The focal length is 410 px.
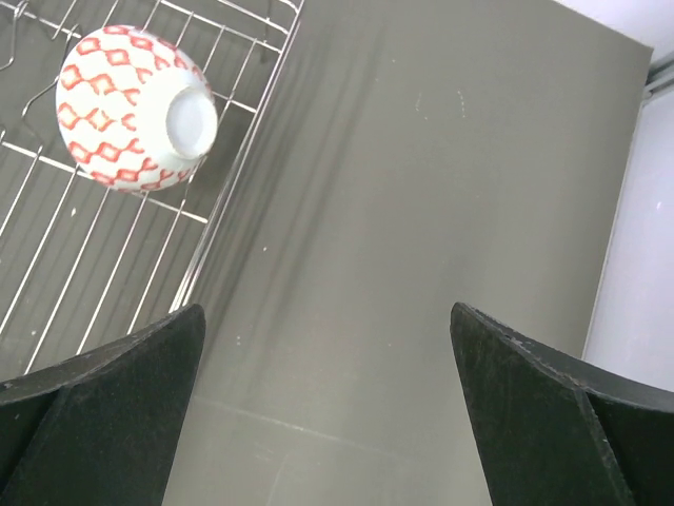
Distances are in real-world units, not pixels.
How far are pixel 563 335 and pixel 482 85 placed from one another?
278mm

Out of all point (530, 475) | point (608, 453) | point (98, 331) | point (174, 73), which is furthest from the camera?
point (98, 331)

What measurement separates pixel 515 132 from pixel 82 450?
0.466 metres

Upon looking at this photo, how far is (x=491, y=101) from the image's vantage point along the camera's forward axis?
17.25 inches

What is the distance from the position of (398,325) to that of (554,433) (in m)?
0.323

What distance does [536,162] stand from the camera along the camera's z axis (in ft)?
1.449

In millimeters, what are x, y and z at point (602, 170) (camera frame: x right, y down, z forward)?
(297, -96, 456)

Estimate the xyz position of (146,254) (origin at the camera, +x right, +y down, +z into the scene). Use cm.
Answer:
(-16.9, -0.2, 36.4)

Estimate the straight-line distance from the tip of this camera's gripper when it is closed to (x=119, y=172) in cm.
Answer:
20.4

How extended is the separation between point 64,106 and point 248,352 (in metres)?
0.233

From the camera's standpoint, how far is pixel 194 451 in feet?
1.173

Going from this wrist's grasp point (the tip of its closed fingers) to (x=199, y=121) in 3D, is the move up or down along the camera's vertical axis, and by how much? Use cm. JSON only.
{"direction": "up", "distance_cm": 11.3}

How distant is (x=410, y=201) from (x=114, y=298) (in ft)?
0.943

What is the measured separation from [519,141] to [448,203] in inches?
4.36

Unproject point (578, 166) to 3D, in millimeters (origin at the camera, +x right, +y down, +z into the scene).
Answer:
(267, -100, 451)

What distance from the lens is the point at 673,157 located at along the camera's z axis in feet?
1.542

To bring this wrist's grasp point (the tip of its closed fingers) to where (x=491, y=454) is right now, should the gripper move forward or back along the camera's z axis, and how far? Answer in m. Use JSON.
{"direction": "back", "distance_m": 0.038}

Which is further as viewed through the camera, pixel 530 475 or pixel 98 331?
pixel 98 331

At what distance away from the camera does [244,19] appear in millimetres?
393

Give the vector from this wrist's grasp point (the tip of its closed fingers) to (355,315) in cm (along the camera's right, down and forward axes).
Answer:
(2.1, 3.6, 24.4)

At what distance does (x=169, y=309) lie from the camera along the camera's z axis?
364mm

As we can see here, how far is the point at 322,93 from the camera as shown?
40.6cm

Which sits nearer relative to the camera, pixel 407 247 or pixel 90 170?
pixel 90 170

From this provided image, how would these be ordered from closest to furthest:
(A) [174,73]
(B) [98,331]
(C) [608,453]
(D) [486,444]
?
(C) [608,453] → (D) [486,444] → (A) [174,73] → (B) [98,331]

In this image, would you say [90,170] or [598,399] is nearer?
[598,399]

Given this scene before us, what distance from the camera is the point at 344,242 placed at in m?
0.397

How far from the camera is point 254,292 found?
378 mm
